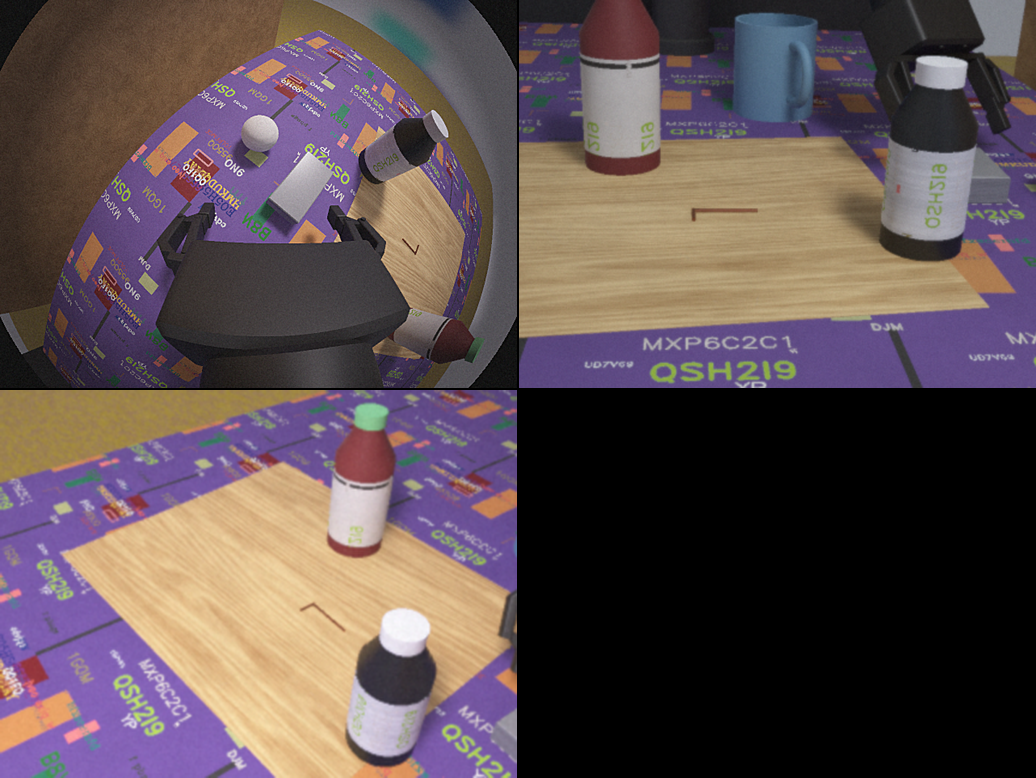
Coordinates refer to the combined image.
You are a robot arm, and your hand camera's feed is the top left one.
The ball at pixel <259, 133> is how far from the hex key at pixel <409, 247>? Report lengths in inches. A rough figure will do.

It comes to 10 in.

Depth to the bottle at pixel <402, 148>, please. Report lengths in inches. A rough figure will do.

That's 5 in.

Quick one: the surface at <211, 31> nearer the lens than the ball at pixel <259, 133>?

No

